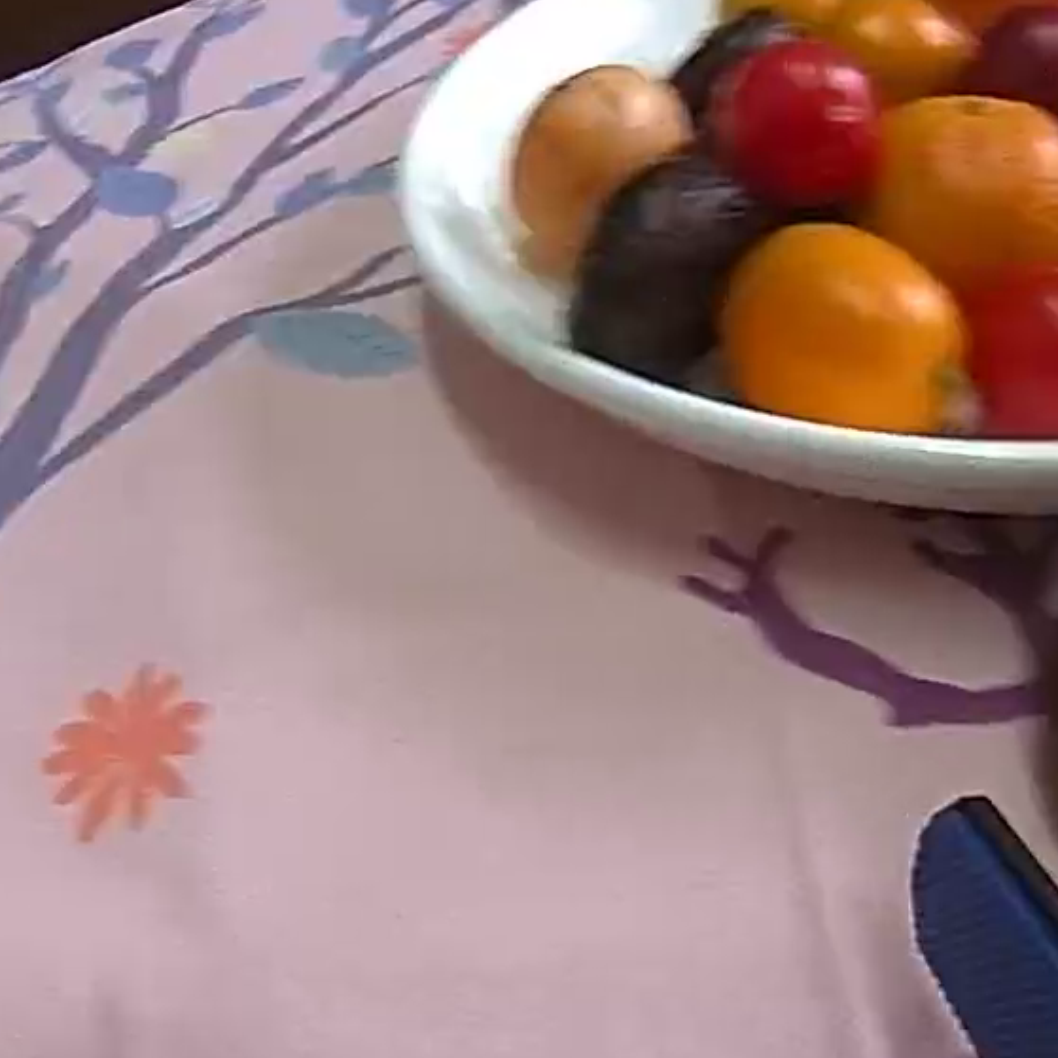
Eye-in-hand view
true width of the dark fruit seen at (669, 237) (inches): 0.9
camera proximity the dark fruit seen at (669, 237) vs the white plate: dark fruit
